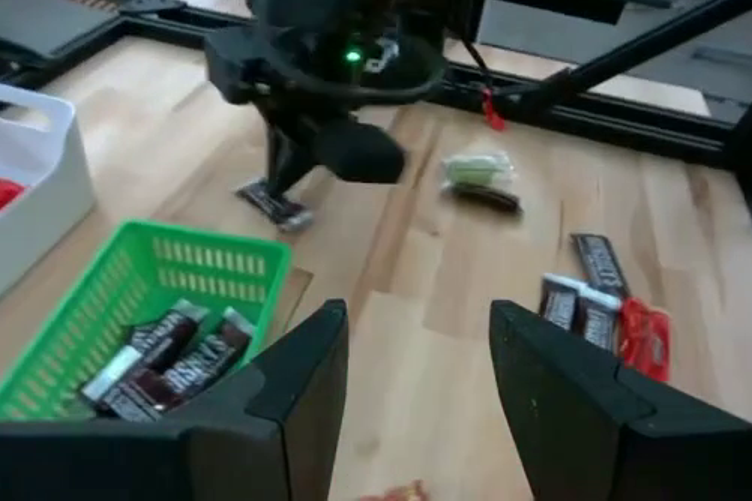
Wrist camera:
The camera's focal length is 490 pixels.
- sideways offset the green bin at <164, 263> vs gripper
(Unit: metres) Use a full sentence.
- The lateral move that lines the hand up with the green bin at <164, 263> is 0.153 m to the left.
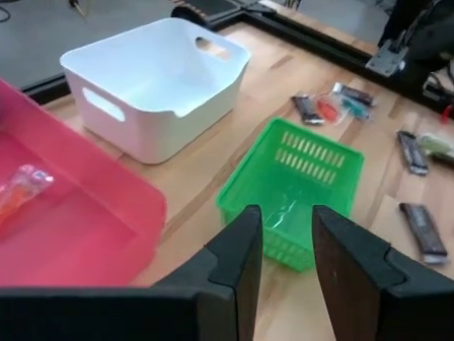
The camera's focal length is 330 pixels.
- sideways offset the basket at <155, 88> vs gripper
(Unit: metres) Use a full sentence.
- The lateral move that lines the hand up with the basket at <155, 88> is 0.157 m to the left.
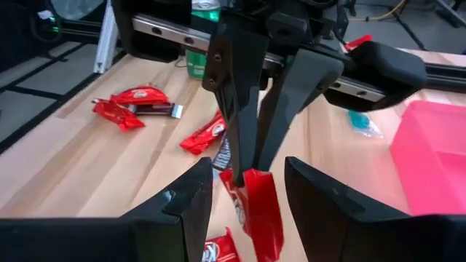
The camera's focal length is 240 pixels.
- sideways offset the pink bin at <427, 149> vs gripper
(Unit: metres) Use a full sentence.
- The lateral move that lines the hand up with the pink bin at <427, 149> is 0.186 m to the right.
